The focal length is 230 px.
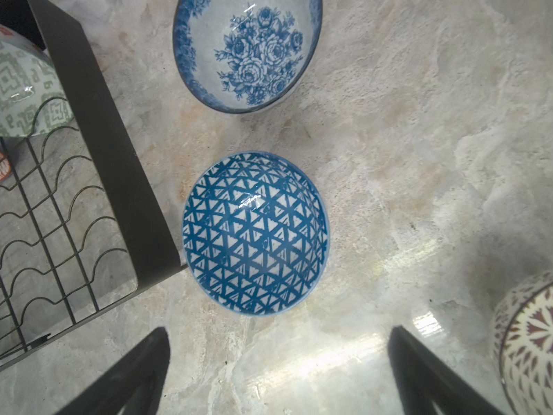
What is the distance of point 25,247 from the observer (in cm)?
28.2

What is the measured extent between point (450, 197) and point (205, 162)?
0.23 meters

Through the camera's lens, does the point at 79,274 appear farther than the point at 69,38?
Yes

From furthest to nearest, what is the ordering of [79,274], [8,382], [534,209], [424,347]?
[8,382], [79,274], [534,209], [424,347]

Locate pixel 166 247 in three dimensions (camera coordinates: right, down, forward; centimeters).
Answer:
(-10.1, 3.4, 21.3)

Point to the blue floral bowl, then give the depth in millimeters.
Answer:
(248, 54), 221 millimeters

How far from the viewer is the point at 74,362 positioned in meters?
0.30

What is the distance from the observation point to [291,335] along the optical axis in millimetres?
229

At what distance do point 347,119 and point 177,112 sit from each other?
0.18 metres

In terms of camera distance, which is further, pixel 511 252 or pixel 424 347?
pixel 511 252

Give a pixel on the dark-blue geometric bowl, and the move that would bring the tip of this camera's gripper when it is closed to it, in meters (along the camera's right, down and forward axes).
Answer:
(255, 233), offset (-0.020, -0.027, 0.131)

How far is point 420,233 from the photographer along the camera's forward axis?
19.7cm

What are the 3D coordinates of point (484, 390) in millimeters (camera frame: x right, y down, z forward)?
(171, 141, 189)

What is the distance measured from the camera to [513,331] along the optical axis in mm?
136

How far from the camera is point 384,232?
20.5 cm

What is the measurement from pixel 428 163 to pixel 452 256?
0.07 metres

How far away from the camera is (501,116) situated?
181 mm

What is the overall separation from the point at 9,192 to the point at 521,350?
0.50m

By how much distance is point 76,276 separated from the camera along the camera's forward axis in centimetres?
26.6
